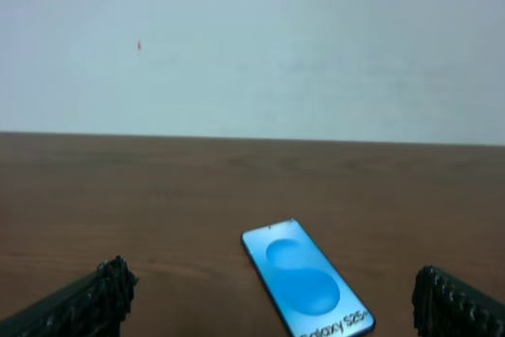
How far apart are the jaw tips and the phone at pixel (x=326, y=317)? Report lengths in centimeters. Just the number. 20.0
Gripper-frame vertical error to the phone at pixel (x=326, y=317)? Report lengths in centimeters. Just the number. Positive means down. 15.7
